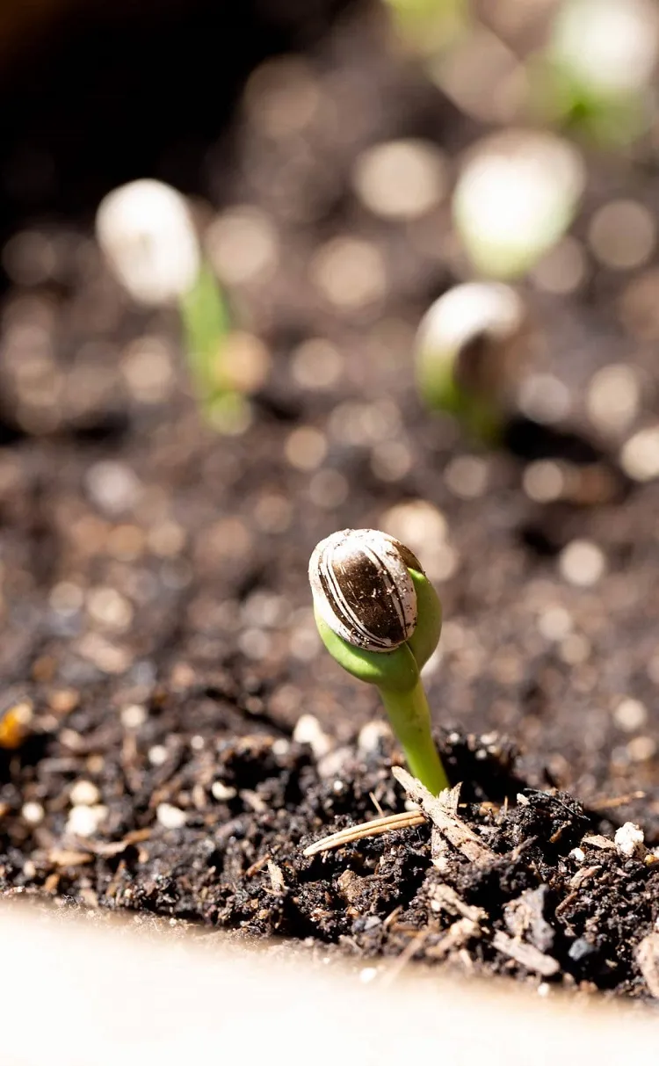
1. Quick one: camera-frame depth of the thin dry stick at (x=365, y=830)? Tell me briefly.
0.144m or so.
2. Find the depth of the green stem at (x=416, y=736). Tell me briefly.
Close to 0.146m.
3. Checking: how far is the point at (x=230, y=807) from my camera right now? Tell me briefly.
0.158m, roughly.
